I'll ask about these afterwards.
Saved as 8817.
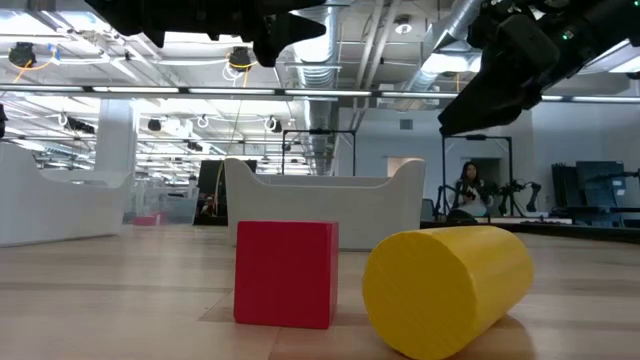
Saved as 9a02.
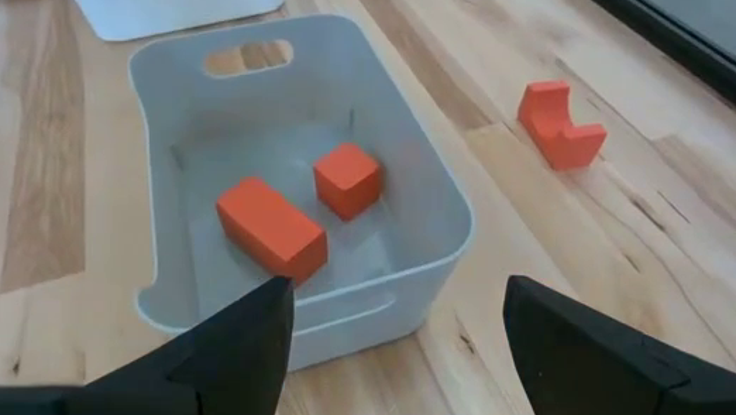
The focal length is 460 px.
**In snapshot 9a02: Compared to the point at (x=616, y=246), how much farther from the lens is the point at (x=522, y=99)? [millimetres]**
It's 63mm deeper.

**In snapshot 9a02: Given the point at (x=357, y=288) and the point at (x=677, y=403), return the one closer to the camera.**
The closer one is the point at (x=677, y=403).

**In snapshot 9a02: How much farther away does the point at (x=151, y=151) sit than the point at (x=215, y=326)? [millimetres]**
Close to 172mm.

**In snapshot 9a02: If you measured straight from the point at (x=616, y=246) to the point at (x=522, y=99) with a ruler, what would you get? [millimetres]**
Around 127mm.

